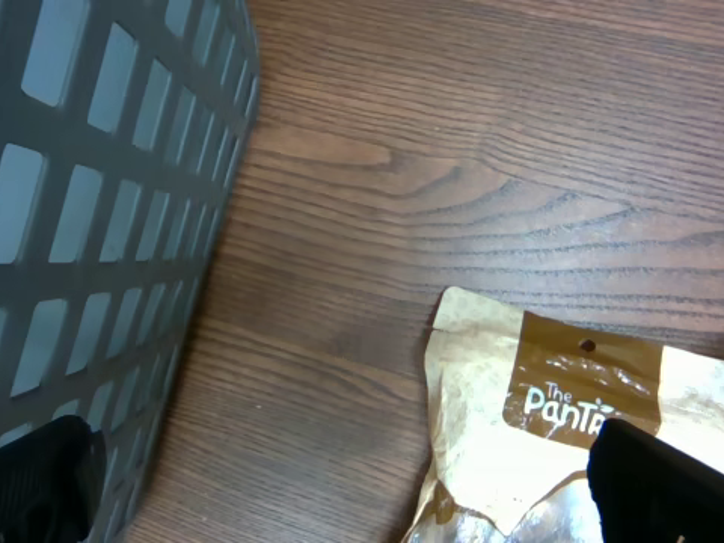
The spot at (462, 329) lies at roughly 26 cm from the camera.
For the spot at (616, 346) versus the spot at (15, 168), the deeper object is the spot at (616, 346).
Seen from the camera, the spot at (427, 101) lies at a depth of 28 cm.
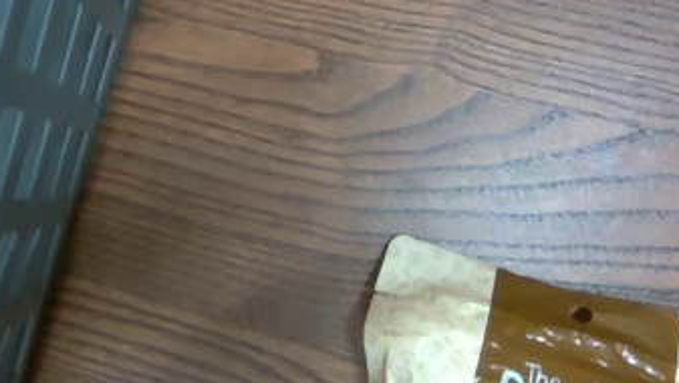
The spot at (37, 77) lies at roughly 19 cm from the camera.
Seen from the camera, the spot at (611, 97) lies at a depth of 28 cm.
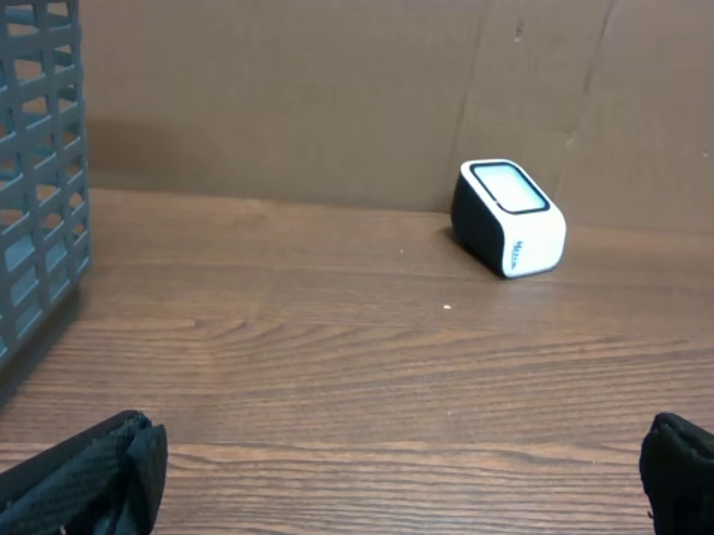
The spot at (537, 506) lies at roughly 27 cm from the camera.
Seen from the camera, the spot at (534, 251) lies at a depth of 50 cm.
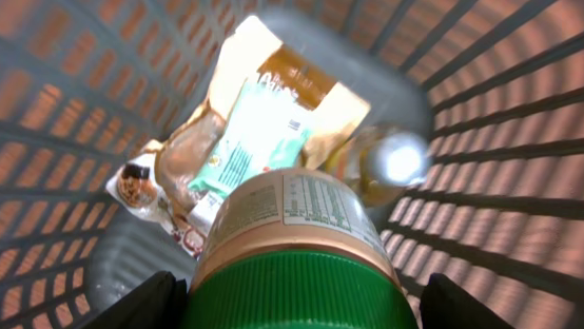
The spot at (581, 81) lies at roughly 19 cm from the camera.
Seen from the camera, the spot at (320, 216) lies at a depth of 9 cm.
